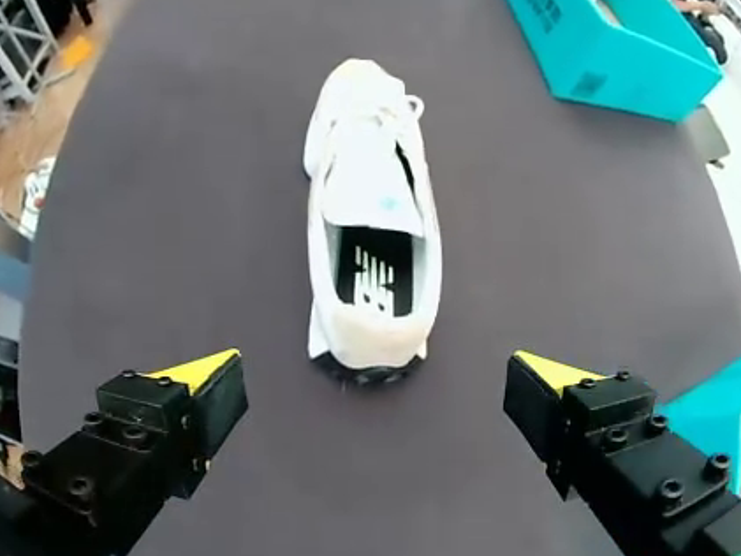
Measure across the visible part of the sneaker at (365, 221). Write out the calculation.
Real size ~ 8.9 cm
Opposite edges: (306, 222), (436, 220)
Size in pixels = sqrt((436 - 306)**2 + (222 - 220)**2) = 130 px
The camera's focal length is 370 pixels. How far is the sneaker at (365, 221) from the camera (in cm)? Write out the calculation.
Depth = focal length * real size / size in pixels = 370 * 8.9 / 130 = 25.3 cm
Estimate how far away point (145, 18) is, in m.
0.43
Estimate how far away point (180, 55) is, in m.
0.40
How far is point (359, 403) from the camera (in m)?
0.27
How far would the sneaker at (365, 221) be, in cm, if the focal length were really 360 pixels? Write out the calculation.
Depth = focal length * real size / size in pixels = 360 * 8.9 / 130 = 24.6 cm
